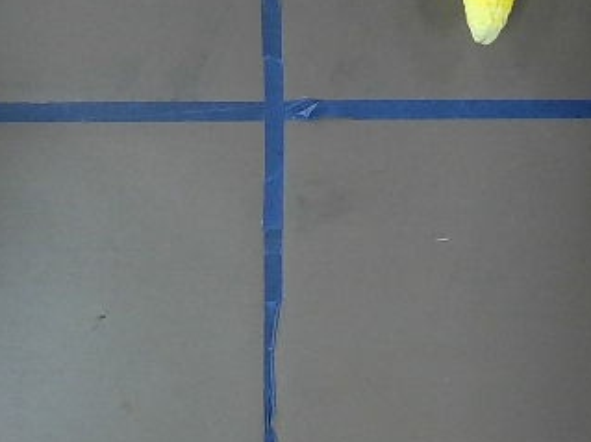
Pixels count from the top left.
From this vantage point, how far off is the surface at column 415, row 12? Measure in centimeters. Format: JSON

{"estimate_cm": 47.6}

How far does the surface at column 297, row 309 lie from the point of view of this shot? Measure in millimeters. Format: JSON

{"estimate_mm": 498}

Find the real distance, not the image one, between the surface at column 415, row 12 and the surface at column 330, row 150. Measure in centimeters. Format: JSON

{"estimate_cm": 8.7}

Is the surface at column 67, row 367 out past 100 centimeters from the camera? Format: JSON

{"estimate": false}

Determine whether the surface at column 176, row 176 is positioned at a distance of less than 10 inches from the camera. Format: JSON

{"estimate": false}

